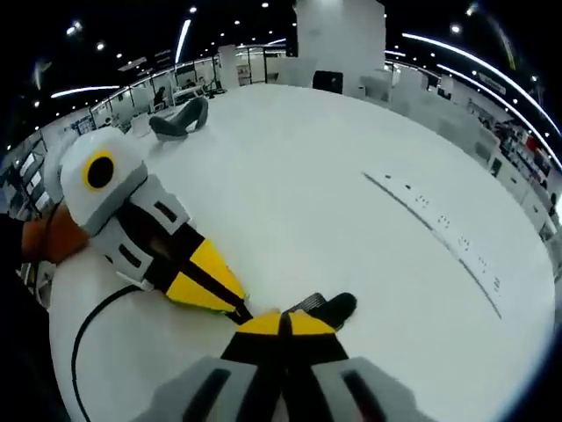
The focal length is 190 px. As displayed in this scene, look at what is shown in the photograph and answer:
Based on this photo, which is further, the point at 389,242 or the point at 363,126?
the point at 363,126

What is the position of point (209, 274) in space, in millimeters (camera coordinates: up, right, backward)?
(-34, -50, -115)

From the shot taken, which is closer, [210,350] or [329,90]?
[210,350]

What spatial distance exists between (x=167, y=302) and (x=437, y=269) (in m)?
0.264

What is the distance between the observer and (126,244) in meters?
0.103

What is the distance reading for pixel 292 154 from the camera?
28.8cm

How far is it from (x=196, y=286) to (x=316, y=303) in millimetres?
88

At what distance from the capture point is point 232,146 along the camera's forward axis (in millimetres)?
323

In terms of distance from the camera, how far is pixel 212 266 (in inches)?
4.64

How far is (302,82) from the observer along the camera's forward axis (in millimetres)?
1052

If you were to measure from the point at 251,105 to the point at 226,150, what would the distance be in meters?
0.423

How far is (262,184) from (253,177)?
2.2cm

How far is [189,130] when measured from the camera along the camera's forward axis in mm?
421

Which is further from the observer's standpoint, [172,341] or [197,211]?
[197,211]

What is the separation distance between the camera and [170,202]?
0.423 feet

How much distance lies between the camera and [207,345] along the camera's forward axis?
10.7 centimetres

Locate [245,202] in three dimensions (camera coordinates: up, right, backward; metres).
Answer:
(0.024, -0.044, -0.211)

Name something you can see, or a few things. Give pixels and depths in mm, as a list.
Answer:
- long white power strip (440, 235): 168 mm
